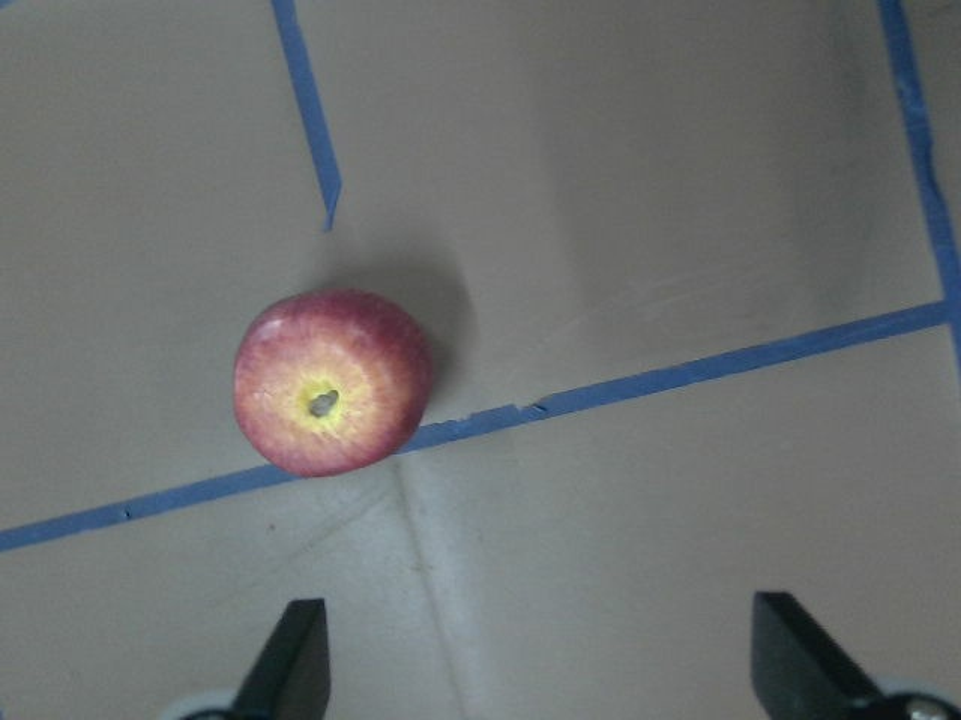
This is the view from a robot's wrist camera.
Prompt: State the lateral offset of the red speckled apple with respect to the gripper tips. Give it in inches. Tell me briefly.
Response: Probably 2.6 in to the left.

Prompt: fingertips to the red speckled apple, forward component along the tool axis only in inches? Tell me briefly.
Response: Something like 3.7 in.

